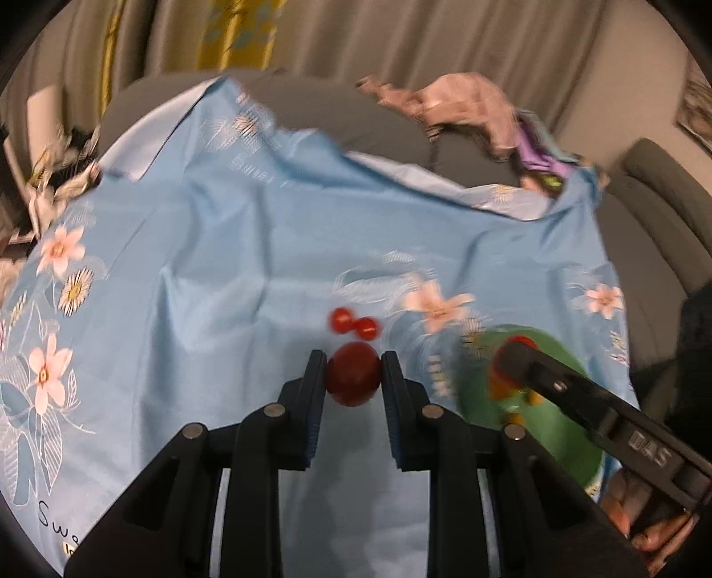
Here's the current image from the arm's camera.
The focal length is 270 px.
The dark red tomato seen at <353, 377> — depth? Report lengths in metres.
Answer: It's about 0.110 m away.
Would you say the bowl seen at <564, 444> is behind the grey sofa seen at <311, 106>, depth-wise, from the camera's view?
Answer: No.
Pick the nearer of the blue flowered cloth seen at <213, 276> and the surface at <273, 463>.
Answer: That's the surface at <273, 463>.
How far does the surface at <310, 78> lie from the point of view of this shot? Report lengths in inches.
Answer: Roughly 18.6 in from the viewpoint.
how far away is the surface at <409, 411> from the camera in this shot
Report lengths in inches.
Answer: Roughly 3.1 in from the viewpoint.
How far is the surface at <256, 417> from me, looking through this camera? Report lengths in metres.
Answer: Roughly 0.074 m.
